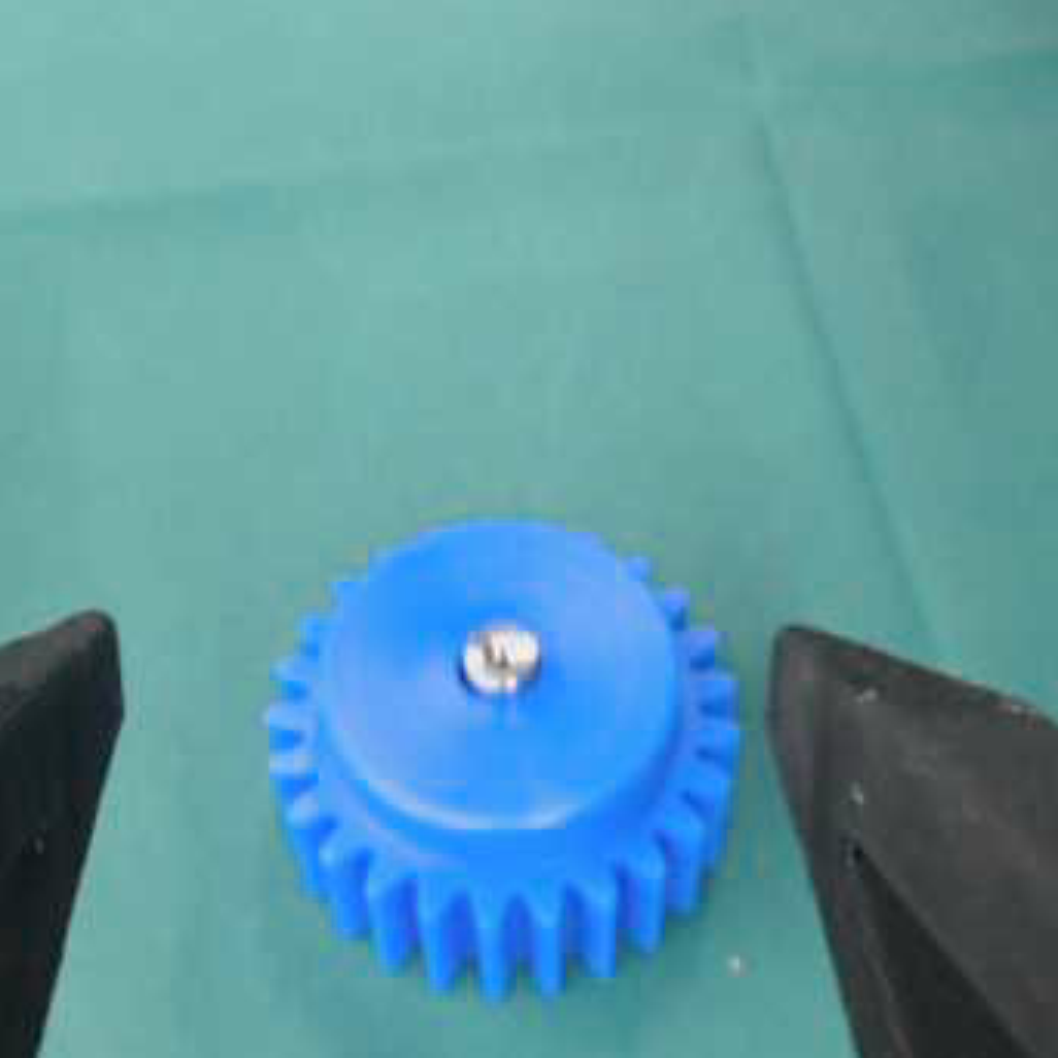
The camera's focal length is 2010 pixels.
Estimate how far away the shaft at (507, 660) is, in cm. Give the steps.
Real size ≈ 1.2 cm
Endpoints: (462, 660), (539, 660)
Size in pixels = 539 - 462 = 77 px
Depth = focal length * real size / size in pixels = 2010 * 1.2 / 77 = 31.3 cm
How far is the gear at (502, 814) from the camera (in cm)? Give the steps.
Real size ≈ 7.9 cm
Endpoints: (502, 521), (502, 994)
Size in pixels = 994 - 521 = 473 px
Depth = focal length * real size / size in pixels = 2010 * 7.9 / 473 = 33.6 cm
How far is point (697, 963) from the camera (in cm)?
34.1
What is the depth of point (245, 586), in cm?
38.8
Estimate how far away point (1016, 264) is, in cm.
42.3
